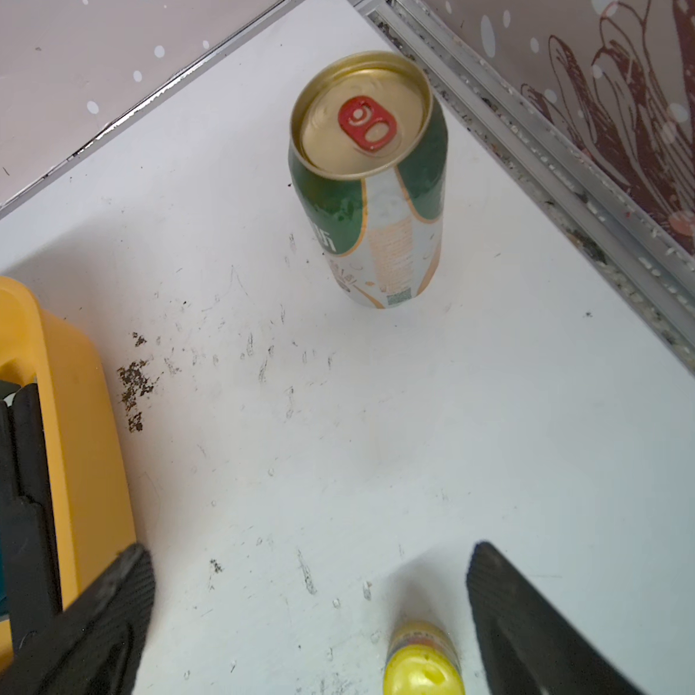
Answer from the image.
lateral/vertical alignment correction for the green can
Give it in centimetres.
right by 2.3 cm / up by 6.8 cm
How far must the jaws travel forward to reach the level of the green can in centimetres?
9.0 cm
